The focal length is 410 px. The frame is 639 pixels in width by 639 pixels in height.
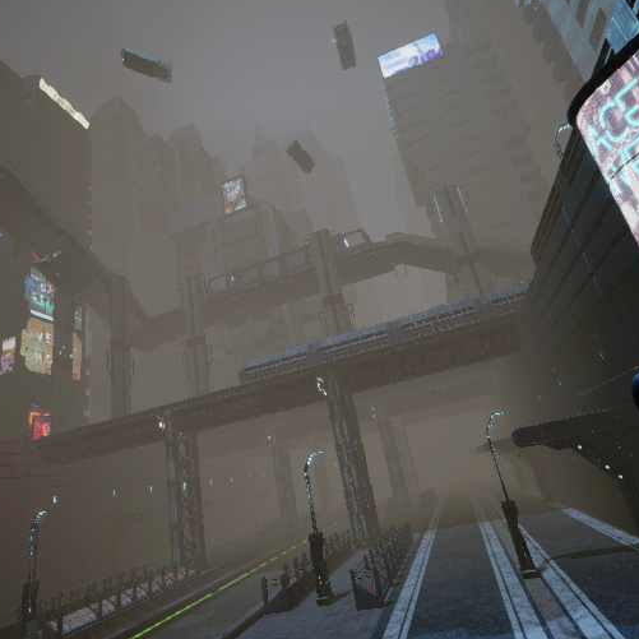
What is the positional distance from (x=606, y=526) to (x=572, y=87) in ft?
132

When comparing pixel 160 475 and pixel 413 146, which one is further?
pixel 413 146

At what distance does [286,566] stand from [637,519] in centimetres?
1389

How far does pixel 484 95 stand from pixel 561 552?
2531 inches

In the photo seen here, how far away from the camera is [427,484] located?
74.6 meters

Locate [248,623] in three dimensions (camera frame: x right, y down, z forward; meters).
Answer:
(-2.97, 12.75, 16.70)

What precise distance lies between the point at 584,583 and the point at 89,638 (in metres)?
21.3

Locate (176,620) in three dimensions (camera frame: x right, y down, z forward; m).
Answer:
(-7.73, 16.39, 21.72)

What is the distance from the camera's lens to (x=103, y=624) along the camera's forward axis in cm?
1996

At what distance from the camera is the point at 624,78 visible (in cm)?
938

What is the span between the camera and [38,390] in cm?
4787

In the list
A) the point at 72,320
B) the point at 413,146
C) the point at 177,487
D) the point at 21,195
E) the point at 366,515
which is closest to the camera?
the point at 366,515

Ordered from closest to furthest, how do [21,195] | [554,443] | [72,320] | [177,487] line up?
1. [554,443]
2. [177,487]
3. [21,195]
4. [72,320]

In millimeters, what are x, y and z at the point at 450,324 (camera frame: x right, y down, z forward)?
(8765, 390, 26938)

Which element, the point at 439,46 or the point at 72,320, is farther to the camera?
the point at 439,46

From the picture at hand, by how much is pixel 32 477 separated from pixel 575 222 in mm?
41611

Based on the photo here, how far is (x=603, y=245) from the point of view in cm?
1228

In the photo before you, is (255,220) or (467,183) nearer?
(467,183)

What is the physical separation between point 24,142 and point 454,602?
240 feet

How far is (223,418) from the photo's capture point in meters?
31.2

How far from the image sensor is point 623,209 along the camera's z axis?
1078cm

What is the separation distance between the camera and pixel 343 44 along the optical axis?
4207 cm

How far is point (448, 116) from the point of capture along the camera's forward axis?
6307 cm
